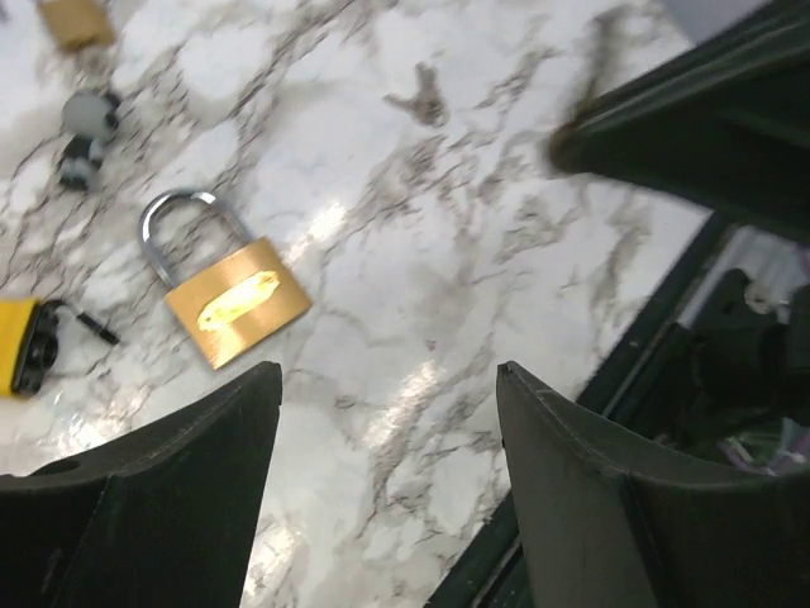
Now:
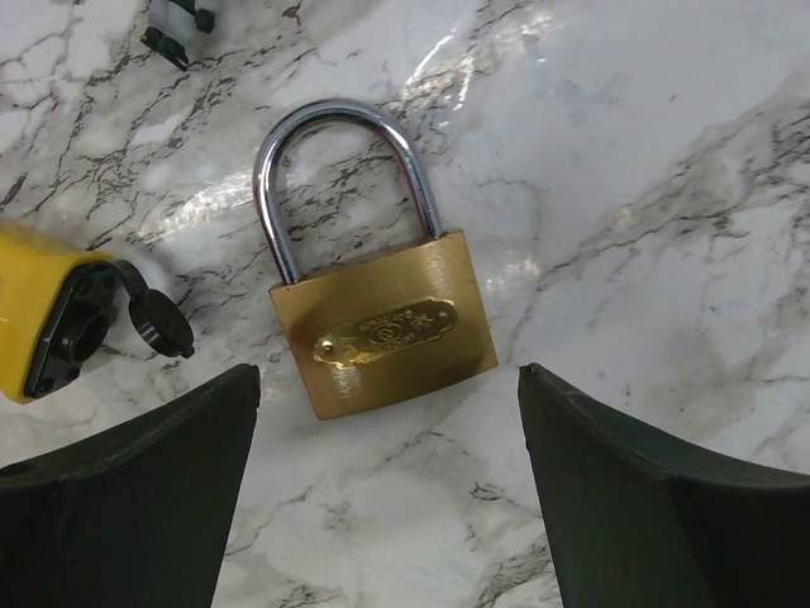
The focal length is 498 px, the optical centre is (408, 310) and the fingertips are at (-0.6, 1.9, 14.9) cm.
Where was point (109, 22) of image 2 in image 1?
[34, 183]
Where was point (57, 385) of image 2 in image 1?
[32, 383]
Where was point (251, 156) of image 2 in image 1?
[133, 232]
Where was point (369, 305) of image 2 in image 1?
[225, 286]
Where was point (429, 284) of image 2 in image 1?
[256, 266]
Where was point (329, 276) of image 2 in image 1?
[196, 276]
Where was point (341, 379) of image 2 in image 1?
[221, 336]
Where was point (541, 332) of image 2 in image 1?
[335, 288]
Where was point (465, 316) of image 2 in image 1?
[282, 279]
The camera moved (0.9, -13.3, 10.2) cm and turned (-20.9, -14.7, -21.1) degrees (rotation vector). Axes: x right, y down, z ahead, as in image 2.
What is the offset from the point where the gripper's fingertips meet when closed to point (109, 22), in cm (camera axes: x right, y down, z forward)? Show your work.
Match in image 1: (34, 183)
Lens distortion: small
Without the rotation = (34, 183) rotated by (20.9, 14.7, 21.1) degrees = (253, -124)
Shift in y = -124 - 22 = -146 px
Pixels from centre = -124 - 310 = -434 px
Depth = (focal length * move down - pixels from centre * move ahead) / shift = (498 * (-13.3) - (-434) * 10.2) / (-146) = (-6623.4 - (-4426.8)) / (-146) = -2196.6 / (-146) = 15.0 cm
Right of the camera ≈ -9.1 cm
Down from the camera ≈ -8.8 cm
From the fingertips = (right, down, depth) - fingertips = (-9.1, -8.8, 15.0) - (-0.6, 1.9, 14.9) = (-8.5, -10.7, 0.1) cm
Between the fingers? no
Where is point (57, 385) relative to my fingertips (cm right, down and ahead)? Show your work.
Match in image 1: (32, 383)
Lens distortion: small
Without the rotation = (32, 383) rotated by (20.9, 14.7, 21.1) degrees = (218, 97)
Shift in y = 97 - 385 = -288 px
Pixels from centre = 97 - 310 = -213 px
Depth = (focal length * move down - pixels from centre * move ahead) / shift = (498 * (-13.3) - (-213) * 10.2) / (-288) = (-6623.4 - (-2172.6)) / (-288) = -4450.8 / (-288) = 15.5 cm
Right of the camera ≈ -11.1 cm
Down from the camera ≈ 2.4 cm
From the fingertips = (right, down, depth) - fingertips = (-11.1, 2.4, 15.5) - (-0.6, 1.9, 14.9) = (-10.5, 0.5, 0.6) cm
Between the fingers? no
